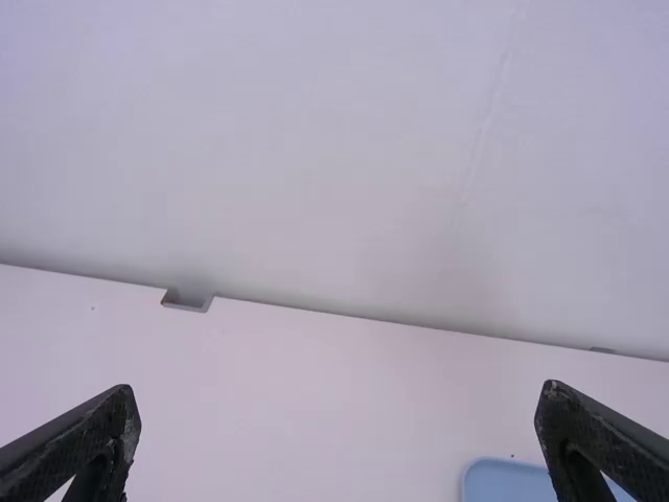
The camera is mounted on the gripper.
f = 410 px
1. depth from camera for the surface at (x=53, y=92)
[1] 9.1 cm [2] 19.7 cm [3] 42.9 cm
[3]
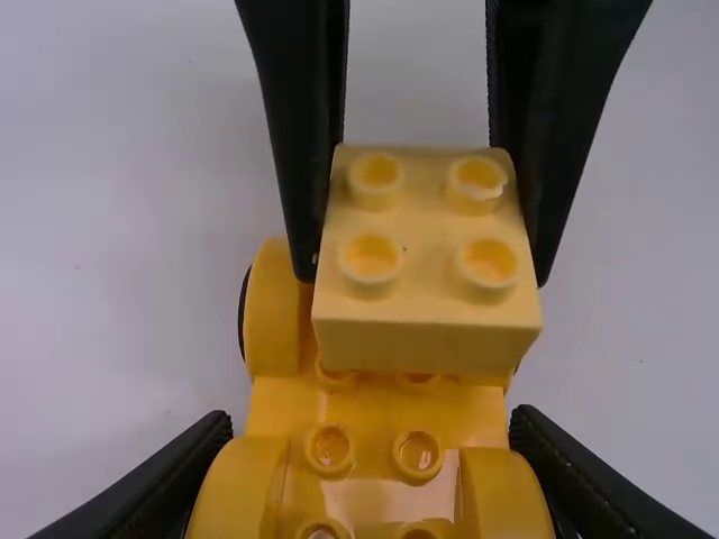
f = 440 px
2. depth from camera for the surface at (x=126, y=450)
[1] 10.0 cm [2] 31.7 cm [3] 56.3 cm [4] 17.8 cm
[1]
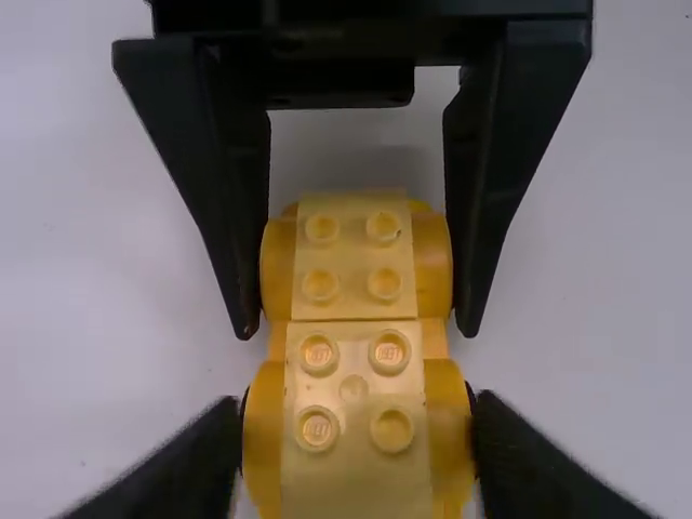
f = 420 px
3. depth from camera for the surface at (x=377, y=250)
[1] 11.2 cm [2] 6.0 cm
[1]
